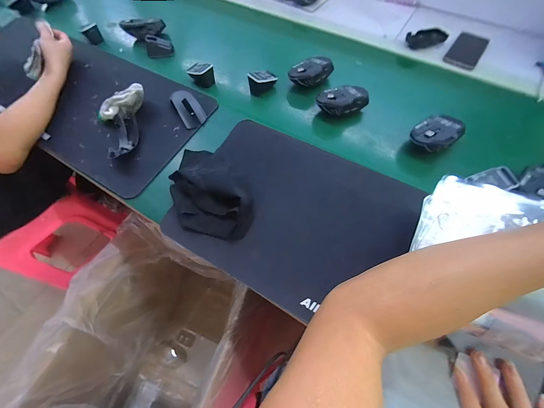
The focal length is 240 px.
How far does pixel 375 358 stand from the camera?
19.8 centimetres

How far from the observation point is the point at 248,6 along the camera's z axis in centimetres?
82.3

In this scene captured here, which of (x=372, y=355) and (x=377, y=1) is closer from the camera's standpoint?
(x=372, y=355)

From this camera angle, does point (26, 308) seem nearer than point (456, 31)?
No

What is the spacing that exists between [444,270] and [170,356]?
3.391 feet

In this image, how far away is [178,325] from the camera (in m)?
0.94

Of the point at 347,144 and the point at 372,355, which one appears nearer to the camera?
the point at 372,355

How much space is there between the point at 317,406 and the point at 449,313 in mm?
132

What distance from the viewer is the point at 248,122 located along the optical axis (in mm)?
509

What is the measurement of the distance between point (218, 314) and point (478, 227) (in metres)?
0.94

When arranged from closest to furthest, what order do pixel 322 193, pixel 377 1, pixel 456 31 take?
pixel 322 193, pixel 456 31, pixel 377 1

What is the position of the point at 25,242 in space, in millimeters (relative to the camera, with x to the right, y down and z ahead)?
(-744, 116, 727)

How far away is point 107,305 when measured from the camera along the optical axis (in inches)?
24.13

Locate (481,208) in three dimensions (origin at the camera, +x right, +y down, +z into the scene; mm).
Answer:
(261, 6, 302)

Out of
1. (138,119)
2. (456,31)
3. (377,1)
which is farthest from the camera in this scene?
(377,1)

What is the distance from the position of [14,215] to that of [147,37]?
23.48 inches

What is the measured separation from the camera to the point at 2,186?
1.956 feet

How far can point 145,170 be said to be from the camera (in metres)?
0.50

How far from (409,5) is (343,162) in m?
0.72

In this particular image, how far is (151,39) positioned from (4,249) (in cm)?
72.5

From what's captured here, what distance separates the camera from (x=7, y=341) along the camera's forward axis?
0.99 metres

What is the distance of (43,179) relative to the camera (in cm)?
68.6

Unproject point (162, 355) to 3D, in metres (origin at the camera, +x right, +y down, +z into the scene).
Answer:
(-0.421, 0.582, 0.930)
